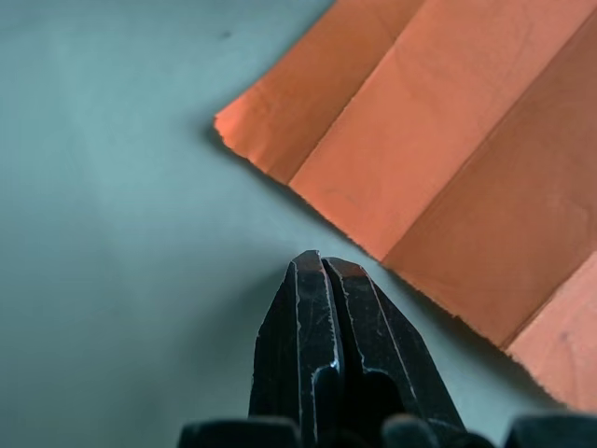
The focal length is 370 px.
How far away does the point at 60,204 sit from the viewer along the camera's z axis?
0.123 meters

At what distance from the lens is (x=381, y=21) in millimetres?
128

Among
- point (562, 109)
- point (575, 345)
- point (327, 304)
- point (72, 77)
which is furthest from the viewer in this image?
point (72, 77)

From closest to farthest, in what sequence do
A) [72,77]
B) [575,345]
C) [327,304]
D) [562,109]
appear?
[327,304], [575,345], [562,109], [72,77]

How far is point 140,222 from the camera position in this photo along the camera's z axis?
118mm

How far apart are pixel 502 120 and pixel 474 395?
0.082m

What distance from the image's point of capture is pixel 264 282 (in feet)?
0.357

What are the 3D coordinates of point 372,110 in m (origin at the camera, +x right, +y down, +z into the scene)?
(0.024, -0.036, 0.118)

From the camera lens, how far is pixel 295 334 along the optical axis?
0.063 meters

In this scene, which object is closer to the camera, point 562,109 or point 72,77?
point 562,109

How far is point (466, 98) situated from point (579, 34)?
0.047m

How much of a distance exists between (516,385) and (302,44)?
0.127m

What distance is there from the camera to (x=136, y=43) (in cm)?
14.1

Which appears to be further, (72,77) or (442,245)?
(72,77)

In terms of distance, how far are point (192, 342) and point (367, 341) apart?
0.060m

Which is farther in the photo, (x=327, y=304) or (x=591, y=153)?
(x=591, y=153)

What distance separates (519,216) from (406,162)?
1.38 inches

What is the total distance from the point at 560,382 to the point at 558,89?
88mm

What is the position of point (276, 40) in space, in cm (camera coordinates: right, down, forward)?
(-0.8, -6.7, 13.4)

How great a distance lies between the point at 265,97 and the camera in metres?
0.126

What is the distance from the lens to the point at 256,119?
12.4 centimetres

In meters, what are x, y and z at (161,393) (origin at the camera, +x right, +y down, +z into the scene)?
(-0.037, 0.047, 0.099)

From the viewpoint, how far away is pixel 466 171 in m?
0.111
